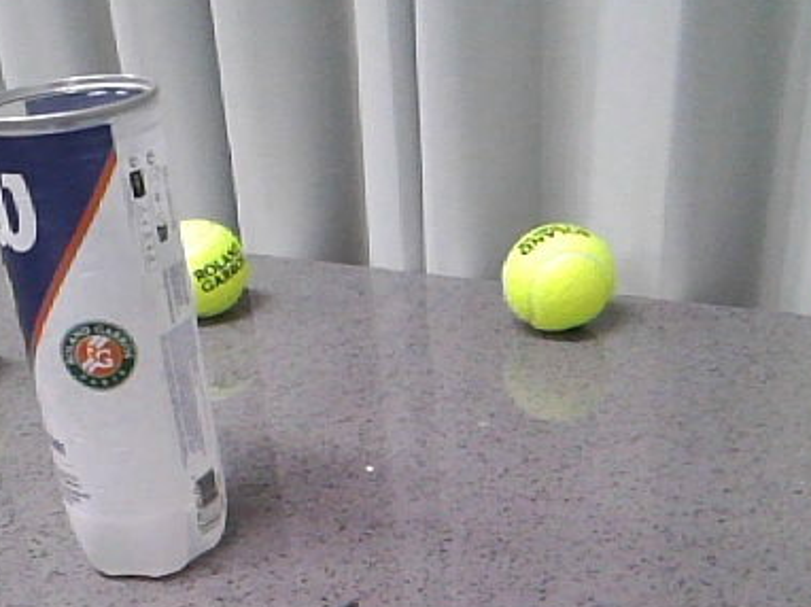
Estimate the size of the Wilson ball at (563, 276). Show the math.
Actual span: about 6.8 cm
Endpoints: (502, 276), (614, 276)
Span in pixels = 614 - 502 = 112 px
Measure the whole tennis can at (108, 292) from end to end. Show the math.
Actual span: about 21.2 cm
Endpoints: (54, 84), (180, 567)
Span in pixels = sqrt((180 - 54)^2 + (567 - 84)^2) = 499 px
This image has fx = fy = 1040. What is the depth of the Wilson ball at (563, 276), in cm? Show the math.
Distance = focal length * actual span / span in pixels = 1040 * 6.8 / 112 = 63.1 cm
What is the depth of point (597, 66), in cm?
67.1
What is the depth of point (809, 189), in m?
0.653
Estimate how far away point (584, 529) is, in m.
0.483
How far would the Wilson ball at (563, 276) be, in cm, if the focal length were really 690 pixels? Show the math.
Distance = focal length * actual span / span in pixels = 690 * 6.8 / 112 = 41.9 cm
